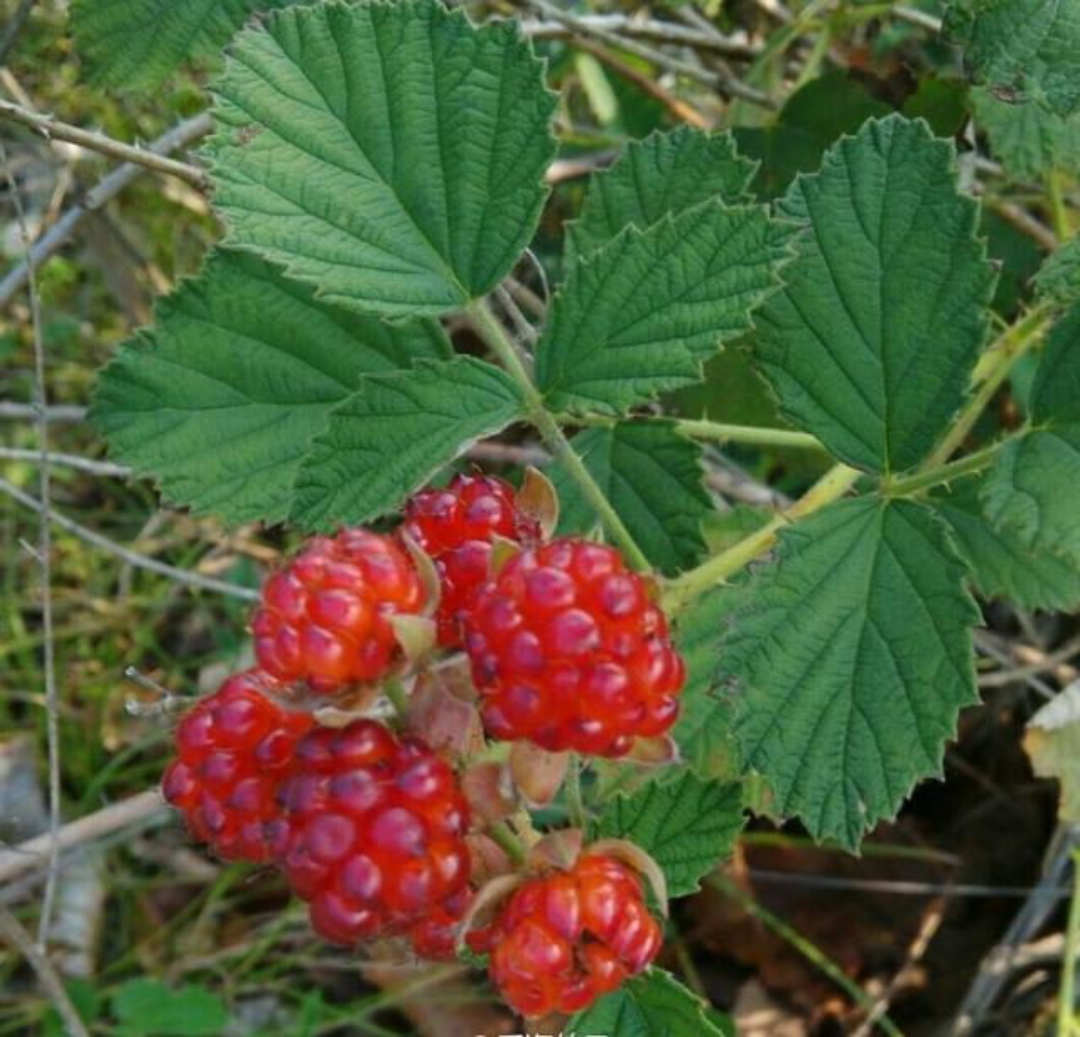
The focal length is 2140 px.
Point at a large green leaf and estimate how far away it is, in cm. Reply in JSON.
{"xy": [880, 297], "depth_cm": 18.9}
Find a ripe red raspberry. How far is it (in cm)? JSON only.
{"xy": [372, 833], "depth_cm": 15.0}
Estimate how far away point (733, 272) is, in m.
0.182
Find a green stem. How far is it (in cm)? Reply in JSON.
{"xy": [554, 430], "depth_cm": 18.2}
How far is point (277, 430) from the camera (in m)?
0.213
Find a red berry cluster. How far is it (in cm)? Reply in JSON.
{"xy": [402, 789], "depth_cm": 15.1}
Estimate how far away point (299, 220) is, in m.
0.187
